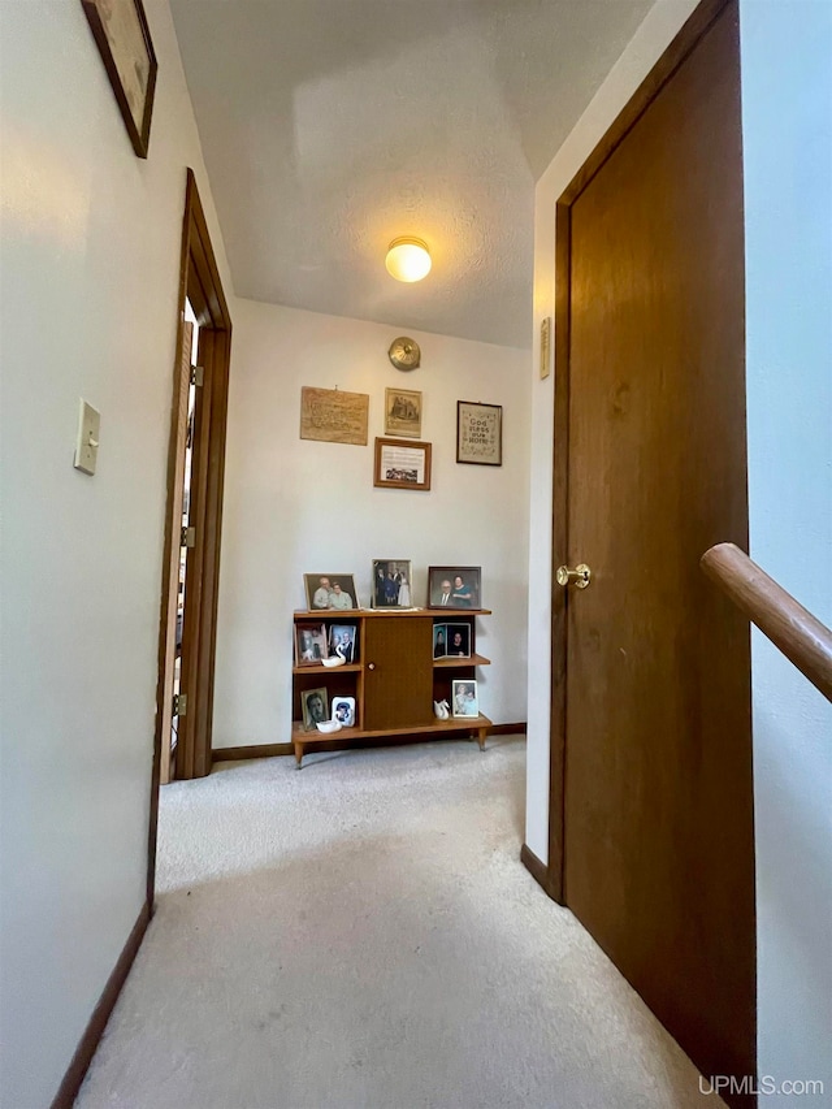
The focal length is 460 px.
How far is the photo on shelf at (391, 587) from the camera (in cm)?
241.0
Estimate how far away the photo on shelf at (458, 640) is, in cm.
247.9
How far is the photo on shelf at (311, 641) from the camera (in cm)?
225.0
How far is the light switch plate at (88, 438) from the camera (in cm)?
76.5
